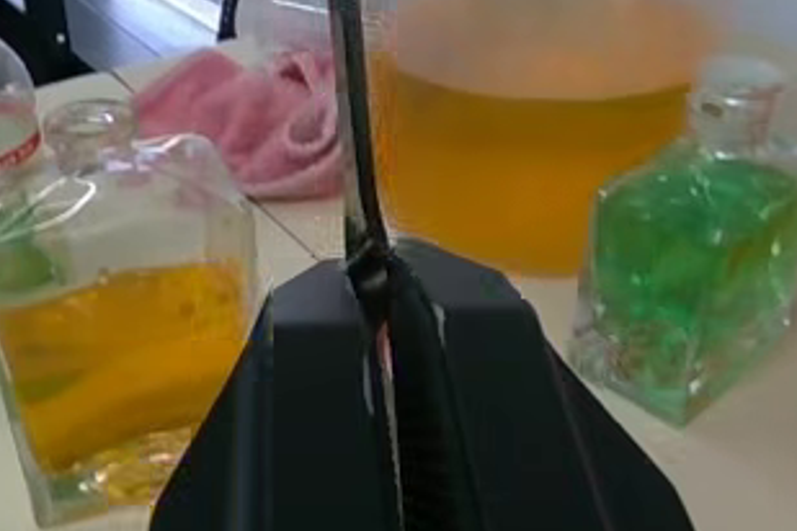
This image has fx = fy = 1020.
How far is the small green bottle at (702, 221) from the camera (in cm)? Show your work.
Actual span ≈ 13.8 cm
Edge pixels: (653, 412), (745, 60)
Span in pixels = √((745 − 653)² + (412 − 60)²) = 364 px
Distance = focal length × actual span / span in pixels = 1020 × 13.8 / 364 = 38.7 cm
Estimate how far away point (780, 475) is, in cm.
36.2
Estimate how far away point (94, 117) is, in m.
0.327
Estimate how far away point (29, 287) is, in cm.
31.5
